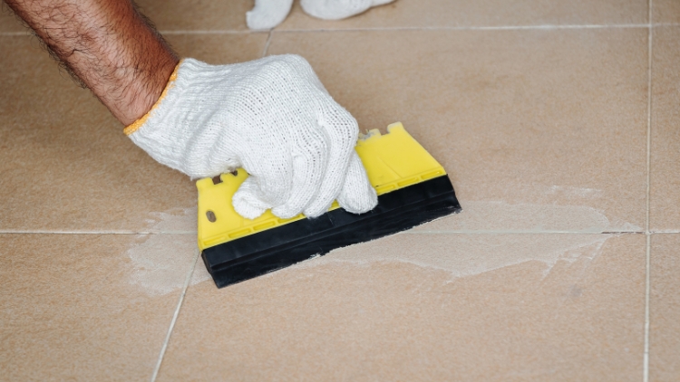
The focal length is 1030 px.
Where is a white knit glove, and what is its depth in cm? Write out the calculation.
Position in the image: (259, 135)
Edge pixels: (160, 99), (374, 189)
Size in the image = sqrt((374 - 160)^2 + (189 - 99)^2) = 232 px
Actual size ≈ 18.3 cm
Depth = focal length * actual size / size in the image = 1030 * 18.3 / 232 = 81.2 cm
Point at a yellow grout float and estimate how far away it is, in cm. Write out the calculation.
Position in the image: (330, 230)
Edge pixels: (199, 248), (446, 176)
Size in the image = sqrt((446 - 199)^2 + (248 - 176)^2) = 257 px
Actual size ≈ 21.2 cm
Depth = focal length * actual size / size in the image = 1030 * 21.2 / 257 = 85.0 cm
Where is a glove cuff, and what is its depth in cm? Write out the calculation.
Position in the image: (155, 105)
Edge pixels: (128, 135), (183, 60)
Size in the image = sqrt((183 - 128)^2 + (135 - 60)^2) = 93 px
Actual size ≈ 7.6 cm
Depth = focal length * actual size / size in the image = 1030 * 7.6 / 93 = 84.2 cm
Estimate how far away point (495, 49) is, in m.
1.031
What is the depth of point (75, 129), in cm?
99.8
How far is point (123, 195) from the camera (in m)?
0.925
